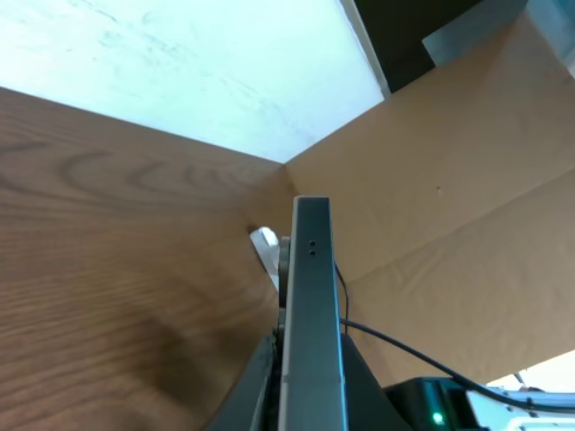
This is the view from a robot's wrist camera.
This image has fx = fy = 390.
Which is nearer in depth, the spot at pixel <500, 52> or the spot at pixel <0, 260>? The spot at pixel <0, 260>.
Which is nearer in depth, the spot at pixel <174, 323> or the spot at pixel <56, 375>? The spot at pixel <56, 375>.
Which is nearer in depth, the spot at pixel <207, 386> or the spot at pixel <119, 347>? The spot at pixel <119, 347>.
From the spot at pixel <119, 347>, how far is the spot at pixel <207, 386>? Approx. 12.9 centimeters.
